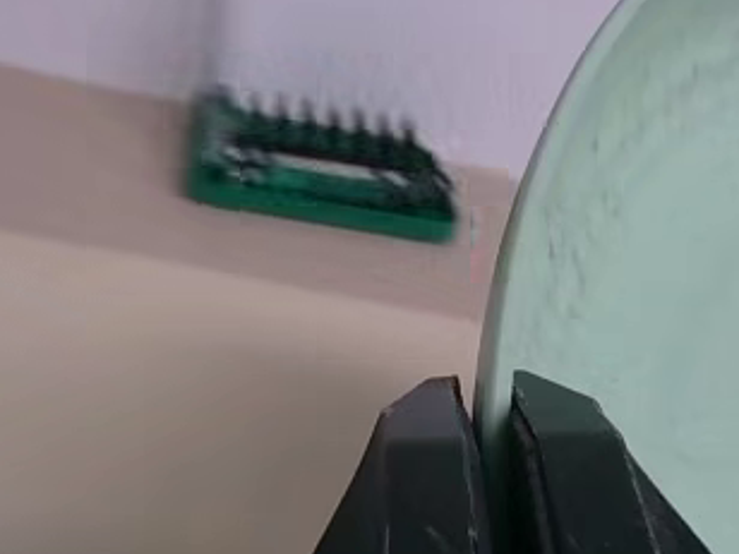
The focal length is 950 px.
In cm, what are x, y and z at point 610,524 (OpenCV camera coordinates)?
(1.8, 1.9, 7.0)

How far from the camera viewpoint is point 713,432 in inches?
4.99

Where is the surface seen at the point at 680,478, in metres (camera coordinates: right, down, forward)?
(0.041, 0.027, 0.122)

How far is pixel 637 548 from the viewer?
0.068 m

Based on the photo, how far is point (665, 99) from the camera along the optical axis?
134 millimetres

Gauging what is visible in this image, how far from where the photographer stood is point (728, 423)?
12.8 cm

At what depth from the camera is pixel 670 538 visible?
0.069 m

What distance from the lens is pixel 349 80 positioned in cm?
63.1

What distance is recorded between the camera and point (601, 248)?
0.410ft

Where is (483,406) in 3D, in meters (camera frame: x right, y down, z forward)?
(0.011, 0.012, 0.089)

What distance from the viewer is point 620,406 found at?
0.121 meters

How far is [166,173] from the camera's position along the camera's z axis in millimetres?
539
